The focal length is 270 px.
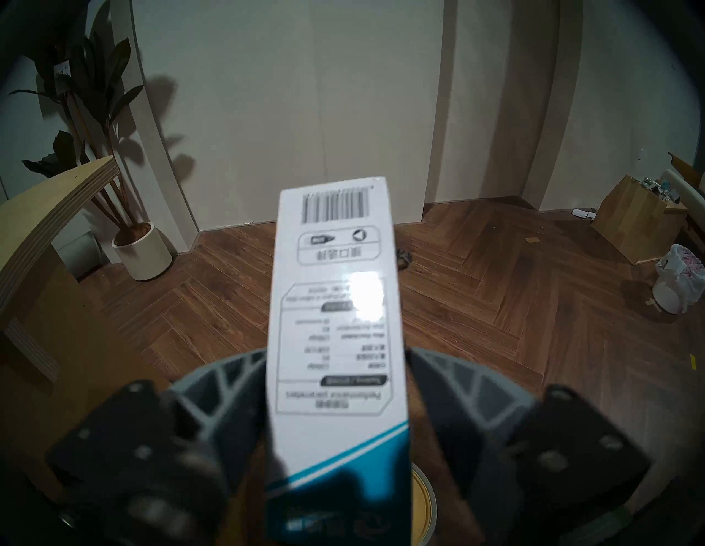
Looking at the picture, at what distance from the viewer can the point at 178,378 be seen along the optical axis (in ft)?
2.75

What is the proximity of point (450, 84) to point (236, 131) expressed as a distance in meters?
1.08

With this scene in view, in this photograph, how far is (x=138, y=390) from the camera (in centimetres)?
6.4

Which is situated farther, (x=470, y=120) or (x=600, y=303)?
(x=470, y=120)

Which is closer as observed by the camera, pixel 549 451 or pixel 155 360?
pixel 549 451

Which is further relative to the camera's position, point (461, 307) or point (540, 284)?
point (540, 284)

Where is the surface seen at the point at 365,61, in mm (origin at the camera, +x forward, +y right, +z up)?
(954, 65, 832)

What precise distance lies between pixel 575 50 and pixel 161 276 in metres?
2.38

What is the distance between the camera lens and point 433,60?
3.196ft

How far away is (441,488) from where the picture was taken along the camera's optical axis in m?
0.59

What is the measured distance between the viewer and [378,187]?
9.7 cm

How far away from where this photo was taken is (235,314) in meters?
1.04

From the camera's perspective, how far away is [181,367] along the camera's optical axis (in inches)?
34.33

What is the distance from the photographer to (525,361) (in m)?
0.84

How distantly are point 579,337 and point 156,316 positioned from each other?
5.498 feet

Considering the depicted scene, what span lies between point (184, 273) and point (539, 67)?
213.6 centimetres

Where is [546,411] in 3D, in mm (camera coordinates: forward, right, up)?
(60, 51, -35)

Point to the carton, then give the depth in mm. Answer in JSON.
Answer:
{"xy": [335, 305], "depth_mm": 84}
